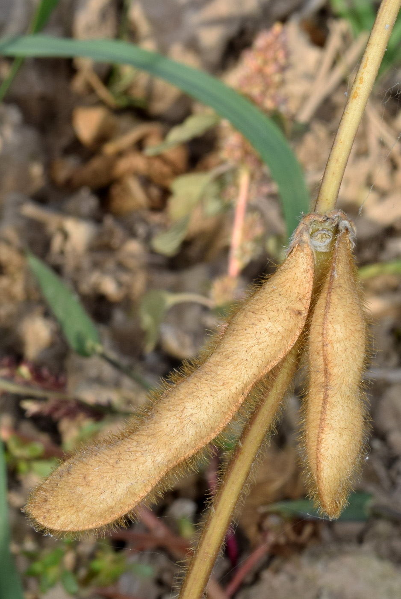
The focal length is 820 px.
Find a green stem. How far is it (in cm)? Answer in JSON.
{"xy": [124, 369], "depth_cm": 16.5}
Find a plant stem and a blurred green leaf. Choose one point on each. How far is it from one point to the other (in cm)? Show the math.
Plant stem: at (239, 223), depth ≈ 18.7 cm
Blurred green leaf: at (311, 512), depth ≈ 15.7 cm
Offset in the image plane ≈ 5.9 cm
Depth offset = 18.7 - 15.7 = 3.0 cm
Total distance = √(offset in the image plane² + depth offset²) = √(5.9² + 3.0²) = 6.6 cm
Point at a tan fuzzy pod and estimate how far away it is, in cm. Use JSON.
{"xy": [181, 407], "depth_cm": 10.2}
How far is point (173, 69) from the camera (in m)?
0.181
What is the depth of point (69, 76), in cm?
24.3
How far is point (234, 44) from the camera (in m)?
0.250
